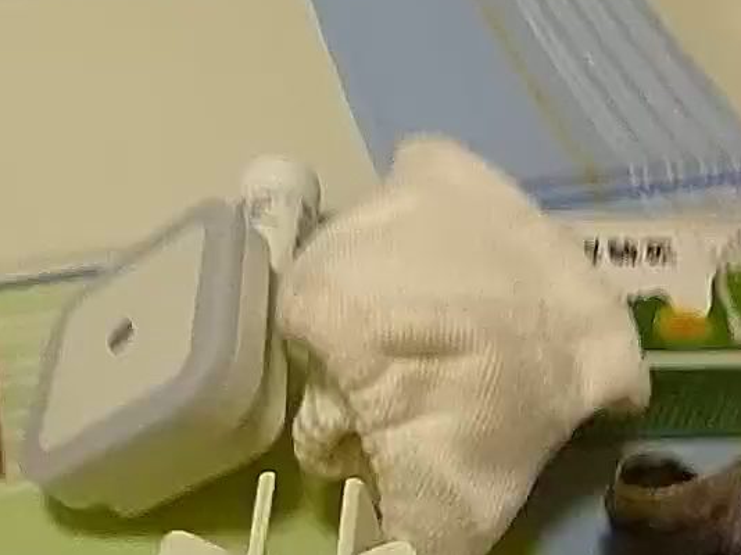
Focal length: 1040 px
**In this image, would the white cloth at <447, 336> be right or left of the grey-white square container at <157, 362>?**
Right.

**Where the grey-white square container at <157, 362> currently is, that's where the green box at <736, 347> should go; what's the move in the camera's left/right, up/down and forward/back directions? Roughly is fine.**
Left: 6 inches; down: 0 inches; back: 1 inch.

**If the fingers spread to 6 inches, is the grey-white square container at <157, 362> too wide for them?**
No.

